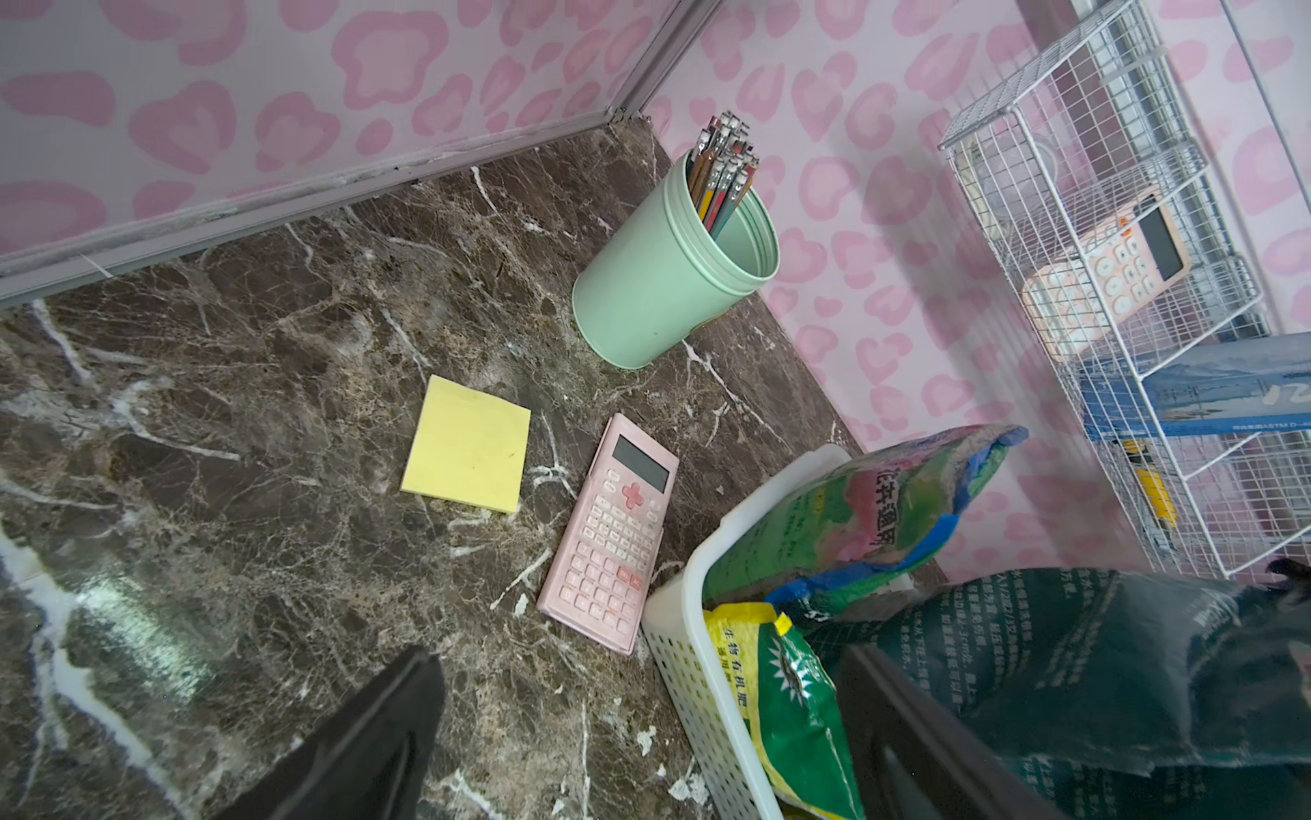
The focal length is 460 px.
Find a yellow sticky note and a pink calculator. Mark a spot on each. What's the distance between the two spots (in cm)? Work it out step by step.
Yellow sticky note: at (471, 436), depth ≈ 32.0 cm
Pink calculator: at (594, 590), depth ≈ 33.1 cm
Difference in the image plane ≈ 13.4 cm
Depth difference = 33.1 - 32.0 = 1.1 cm
Straight-line distance = √(difference in the image plane² + depth difference²) = √(13.4² + 1.1²) = 13.4 cm
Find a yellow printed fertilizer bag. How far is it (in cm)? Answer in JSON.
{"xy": [776, 676], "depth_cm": 26.8}
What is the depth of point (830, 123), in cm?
53.7
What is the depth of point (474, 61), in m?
0.383
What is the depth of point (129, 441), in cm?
22.3
